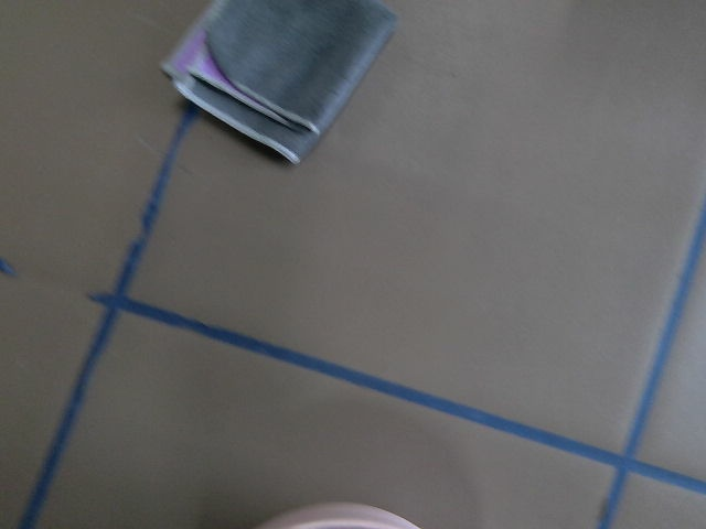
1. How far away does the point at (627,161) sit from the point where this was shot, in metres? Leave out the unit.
0.396
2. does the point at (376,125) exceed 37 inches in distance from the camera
no
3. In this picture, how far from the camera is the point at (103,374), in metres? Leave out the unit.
0.366
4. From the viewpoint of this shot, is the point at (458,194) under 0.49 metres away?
yes
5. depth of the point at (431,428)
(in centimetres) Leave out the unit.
38.0
